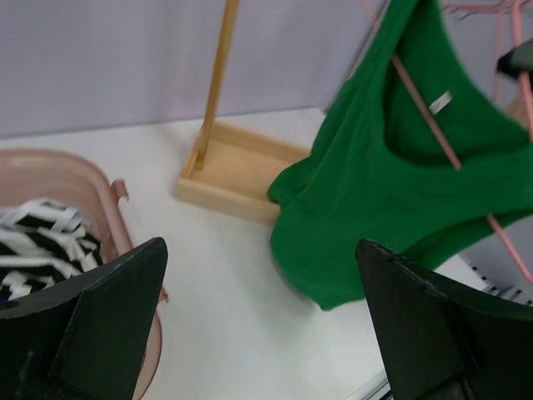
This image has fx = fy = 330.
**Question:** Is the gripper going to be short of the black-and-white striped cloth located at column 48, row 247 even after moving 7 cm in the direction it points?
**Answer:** yes

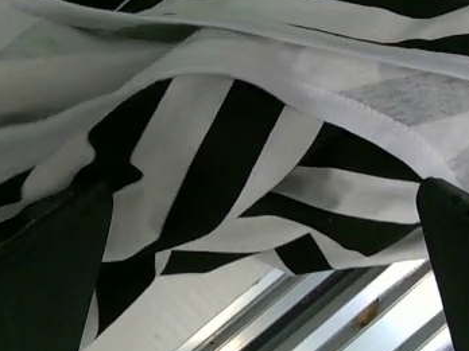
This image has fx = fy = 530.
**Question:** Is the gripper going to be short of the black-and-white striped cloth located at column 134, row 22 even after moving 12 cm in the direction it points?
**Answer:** no

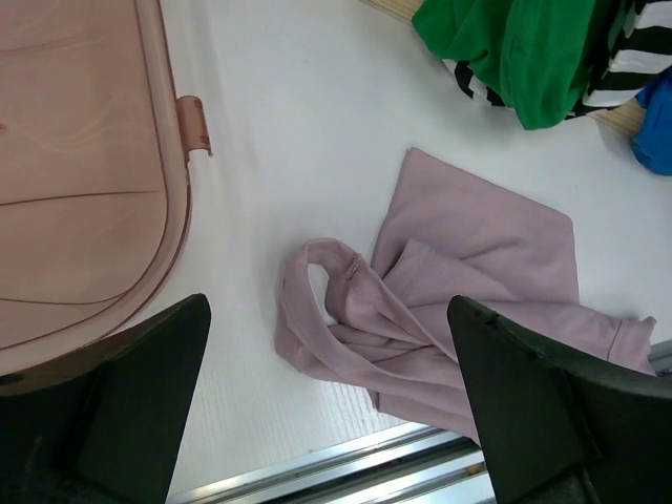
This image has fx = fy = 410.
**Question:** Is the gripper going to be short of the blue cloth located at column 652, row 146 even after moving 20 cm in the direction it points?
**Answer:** yes

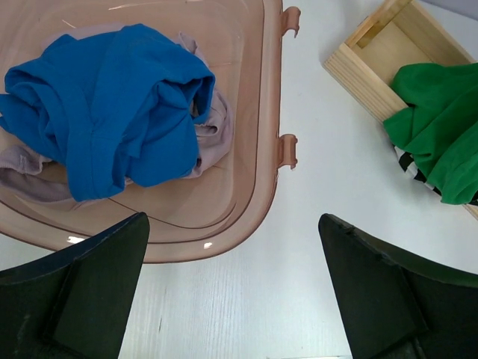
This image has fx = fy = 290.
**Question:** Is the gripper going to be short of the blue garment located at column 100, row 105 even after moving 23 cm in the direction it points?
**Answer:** no

